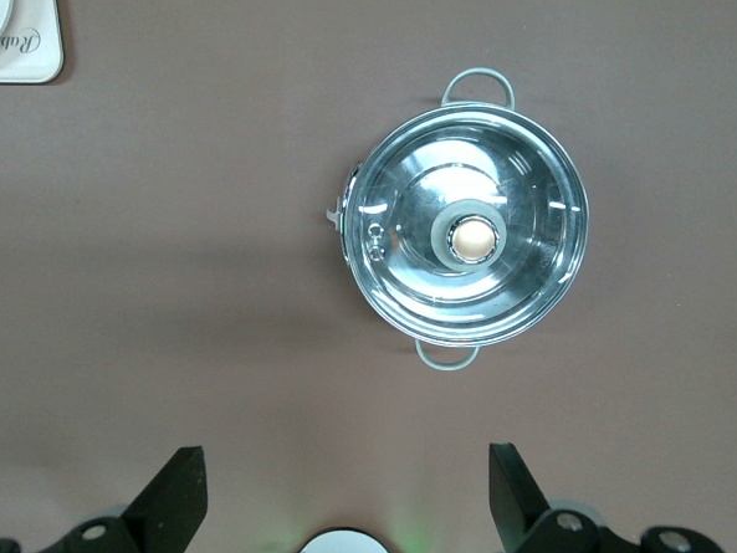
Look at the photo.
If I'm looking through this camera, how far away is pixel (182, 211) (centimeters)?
61.5 centimeters
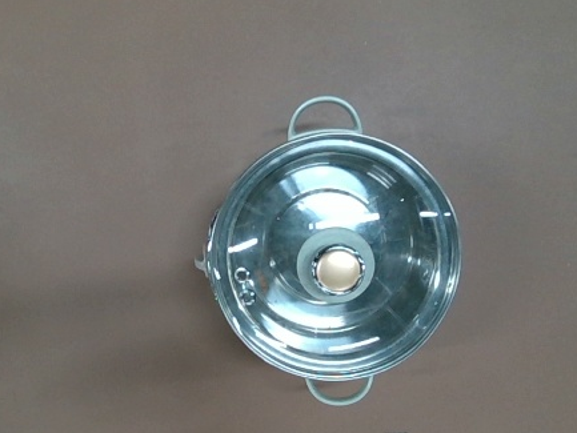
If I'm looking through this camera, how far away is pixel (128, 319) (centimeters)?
63.4 centimeters
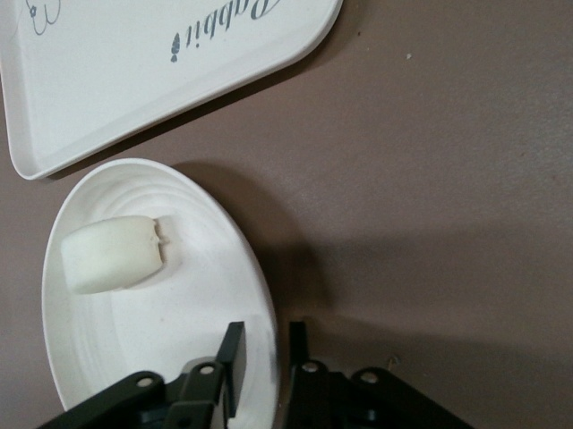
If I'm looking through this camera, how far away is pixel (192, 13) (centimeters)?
19.2 centimeters
